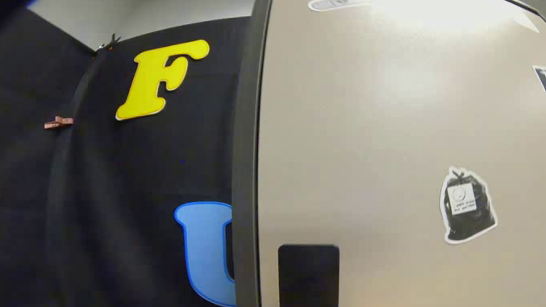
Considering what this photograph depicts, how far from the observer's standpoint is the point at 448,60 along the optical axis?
16.1 centimetres

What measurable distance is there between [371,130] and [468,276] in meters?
0.126

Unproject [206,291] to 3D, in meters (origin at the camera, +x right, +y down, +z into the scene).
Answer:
(-0.187, 0.394, 0.584)

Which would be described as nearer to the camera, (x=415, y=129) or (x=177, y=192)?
(x=415, y=129)

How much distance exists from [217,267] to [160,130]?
0.459 meters

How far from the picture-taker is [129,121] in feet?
2.385

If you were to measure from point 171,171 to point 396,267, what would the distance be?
2.146 ft

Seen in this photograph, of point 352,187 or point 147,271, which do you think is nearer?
point 352,187

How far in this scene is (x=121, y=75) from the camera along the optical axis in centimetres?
78.7

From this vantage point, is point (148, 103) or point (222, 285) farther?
point (148, 103)

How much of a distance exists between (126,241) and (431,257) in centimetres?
73.1

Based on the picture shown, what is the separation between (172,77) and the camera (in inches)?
29.90

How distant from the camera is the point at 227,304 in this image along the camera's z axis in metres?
0.574

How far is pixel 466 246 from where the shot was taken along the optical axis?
0.122m

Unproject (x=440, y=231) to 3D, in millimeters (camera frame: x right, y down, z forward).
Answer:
(101, 49, 129)

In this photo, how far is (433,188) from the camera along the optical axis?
138 mm

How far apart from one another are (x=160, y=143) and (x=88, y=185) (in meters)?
0.276

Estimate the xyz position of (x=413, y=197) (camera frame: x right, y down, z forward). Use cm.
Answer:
(8.2, 2.6, 13.8)

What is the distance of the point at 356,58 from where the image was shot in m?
0.173

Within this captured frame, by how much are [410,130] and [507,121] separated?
8.6 cm

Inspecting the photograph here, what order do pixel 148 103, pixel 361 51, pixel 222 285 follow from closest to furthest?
pixel 361 51 < pixel 222 285 < pixel 148 103

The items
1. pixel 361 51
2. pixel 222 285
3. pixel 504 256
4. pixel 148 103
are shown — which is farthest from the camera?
pixel 148 103

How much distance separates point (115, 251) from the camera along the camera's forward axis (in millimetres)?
602
